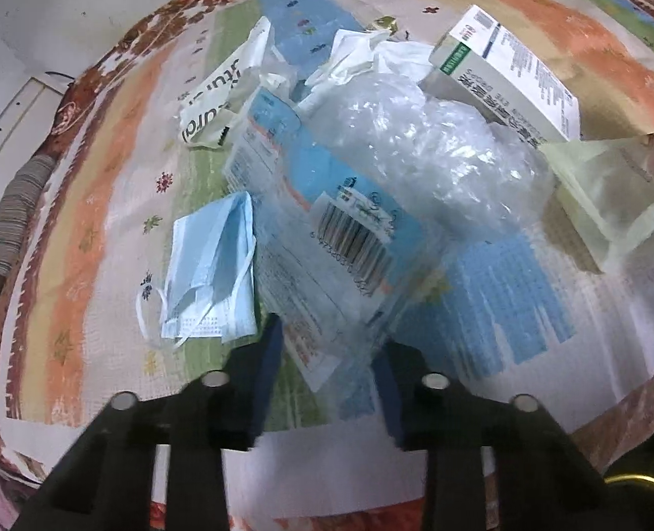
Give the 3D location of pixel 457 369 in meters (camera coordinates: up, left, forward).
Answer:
(-0.047, -0.059, 0.125)

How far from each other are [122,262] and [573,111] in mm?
368

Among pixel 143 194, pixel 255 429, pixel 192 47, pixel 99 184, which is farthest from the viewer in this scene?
pixel 192 47

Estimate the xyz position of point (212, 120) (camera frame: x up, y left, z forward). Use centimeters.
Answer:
(11.8, 9.4, 22.2)

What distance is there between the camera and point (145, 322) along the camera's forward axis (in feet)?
0.644

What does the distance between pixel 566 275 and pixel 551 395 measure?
5.9 centimetres

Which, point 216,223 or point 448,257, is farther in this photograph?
point 216,223

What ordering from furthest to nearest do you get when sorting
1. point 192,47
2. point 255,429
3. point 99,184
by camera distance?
point 192,47, point 99,184, point 255,429

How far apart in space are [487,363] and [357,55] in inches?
7.40

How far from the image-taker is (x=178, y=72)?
410 millimetres

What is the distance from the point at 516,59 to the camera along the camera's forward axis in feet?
0.405

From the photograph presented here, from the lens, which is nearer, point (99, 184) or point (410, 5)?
point (410, 5)

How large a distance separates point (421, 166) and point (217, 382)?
0.342 feet

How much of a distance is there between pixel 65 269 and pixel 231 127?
0.270 metres

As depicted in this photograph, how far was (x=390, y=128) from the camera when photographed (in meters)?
0.114

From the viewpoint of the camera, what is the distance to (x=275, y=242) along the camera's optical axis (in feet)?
0.518

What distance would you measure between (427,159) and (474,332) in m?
0.080

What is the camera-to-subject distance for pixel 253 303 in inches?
6.78

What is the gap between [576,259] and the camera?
0.395 ft

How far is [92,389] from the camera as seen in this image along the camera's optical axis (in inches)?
7.31

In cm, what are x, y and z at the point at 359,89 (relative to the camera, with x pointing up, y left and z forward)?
(7.9, -1.5, 12.3)

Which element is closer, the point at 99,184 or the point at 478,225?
the point at 478,225

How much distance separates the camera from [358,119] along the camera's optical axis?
0.119 m
